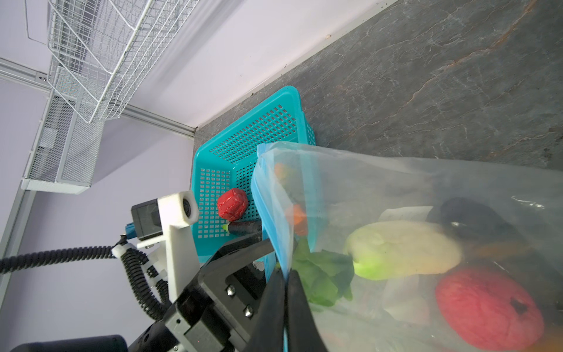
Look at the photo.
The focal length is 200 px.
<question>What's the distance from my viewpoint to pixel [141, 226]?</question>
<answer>168 mm</answer>
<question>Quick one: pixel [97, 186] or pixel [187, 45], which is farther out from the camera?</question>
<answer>pixel [97, 186]</answer>
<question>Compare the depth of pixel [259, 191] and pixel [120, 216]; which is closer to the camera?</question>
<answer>pixel [259, 191]</answer>
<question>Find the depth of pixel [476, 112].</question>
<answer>256 mm</answer>
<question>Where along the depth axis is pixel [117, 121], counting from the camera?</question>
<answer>670 mm</answer>
